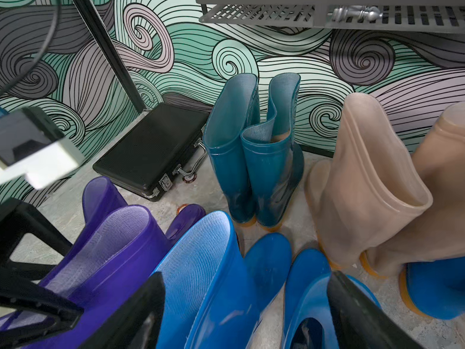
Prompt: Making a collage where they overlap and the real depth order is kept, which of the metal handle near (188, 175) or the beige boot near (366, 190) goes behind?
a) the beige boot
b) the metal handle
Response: b)

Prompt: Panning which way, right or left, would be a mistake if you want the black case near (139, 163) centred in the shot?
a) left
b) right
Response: b)

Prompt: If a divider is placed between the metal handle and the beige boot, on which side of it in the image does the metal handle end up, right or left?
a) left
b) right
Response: a)

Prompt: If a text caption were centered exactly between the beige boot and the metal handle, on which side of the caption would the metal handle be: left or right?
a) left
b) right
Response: a)

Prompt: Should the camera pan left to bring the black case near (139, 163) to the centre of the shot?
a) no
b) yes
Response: b)

